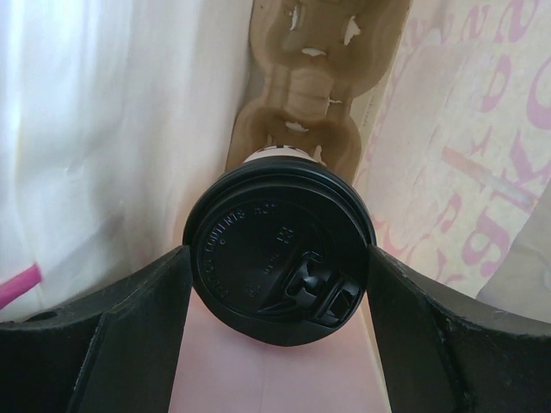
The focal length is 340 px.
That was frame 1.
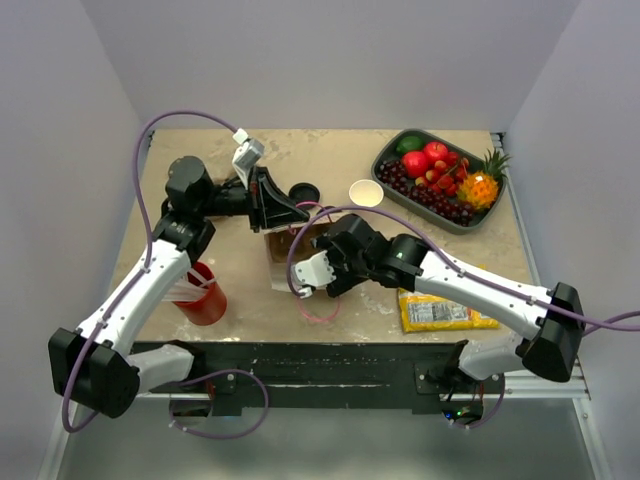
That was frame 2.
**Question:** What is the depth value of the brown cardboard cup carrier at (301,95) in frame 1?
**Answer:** The camera is 24.1 cm from the brown cardboard cup carrier at (301,95) in frame 1.

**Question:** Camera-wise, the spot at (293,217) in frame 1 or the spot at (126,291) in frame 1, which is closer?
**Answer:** Closer: the spot at (126,291) in frame 1

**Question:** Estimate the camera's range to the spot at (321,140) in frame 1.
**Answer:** Somewhere near 25.8 cm.

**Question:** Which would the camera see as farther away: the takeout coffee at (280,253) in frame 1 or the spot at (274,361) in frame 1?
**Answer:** That's the spot at (274,361) in frame 1.

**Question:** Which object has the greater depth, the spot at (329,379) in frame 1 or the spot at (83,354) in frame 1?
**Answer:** The spot at (329,379) in frame 1 is further.

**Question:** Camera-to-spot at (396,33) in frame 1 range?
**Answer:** Depth: 22.5 cm.

